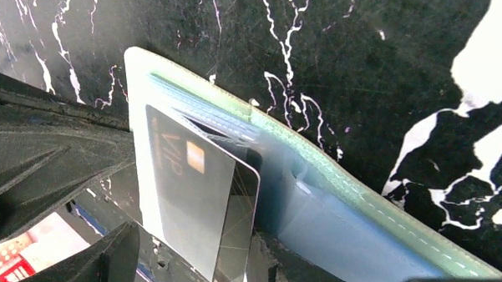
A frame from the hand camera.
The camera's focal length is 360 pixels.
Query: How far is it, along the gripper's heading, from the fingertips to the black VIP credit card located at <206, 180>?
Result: 0.3 inches from the fingertips.
